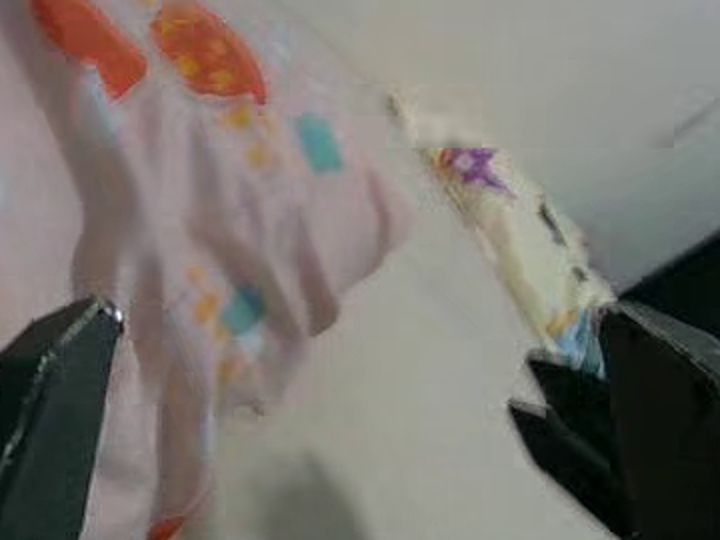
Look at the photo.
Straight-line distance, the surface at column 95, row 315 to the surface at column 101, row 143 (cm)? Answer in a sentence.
Going straight from the surface at column 95, row 315 to the surface at column 101, row 143 covers 15.6 cm.
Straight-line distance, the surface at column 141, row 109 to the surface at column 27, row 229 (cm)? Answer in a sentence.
Going straight from the surface at column 141, row 109 to the surface at column 27, row 229 covers 7.7 cm.
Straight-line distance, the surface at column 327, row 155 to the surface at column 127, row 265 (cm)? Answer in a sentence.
Going straight from the surface at column 327, row 155 to the surface at column 127, row 265 covers 14.2 cm.
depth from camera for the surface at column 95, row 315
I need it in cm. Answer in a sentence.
From the lens, the surface at column 95, row 315 is about 10.2 cm away.
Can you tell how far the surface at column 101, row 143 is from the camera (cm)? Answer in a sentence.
Seen from the camera, the surface at column 101, row 143 lies at a depth of 24.4 cm.
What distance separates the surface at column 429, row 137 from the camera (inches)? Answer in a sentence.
The estimated depth of the surface at column 429, row 137 from the camera is 48.5 in.
